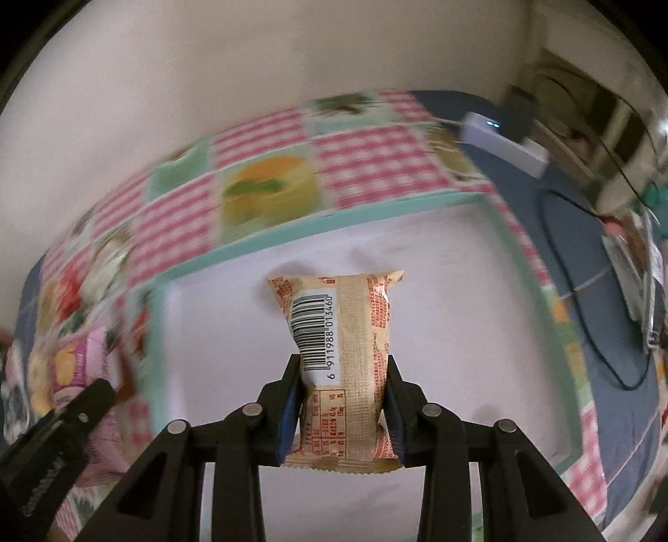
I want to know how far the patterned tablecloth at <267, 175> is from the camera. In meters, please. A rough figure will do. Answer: 0.25 m.
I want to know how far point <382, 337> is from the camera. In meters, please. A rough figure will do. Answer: 0.10 m.
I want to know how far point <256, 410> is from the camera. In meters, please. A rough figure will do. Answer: 0.07 m.
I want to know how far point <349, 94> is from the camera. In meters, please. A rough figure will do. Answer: 0.30 m.
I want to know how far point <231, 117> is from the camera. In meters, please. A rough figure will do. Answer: 0.30 m.
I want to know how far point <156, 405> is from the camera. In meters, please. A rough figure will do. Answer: 0.14 m.
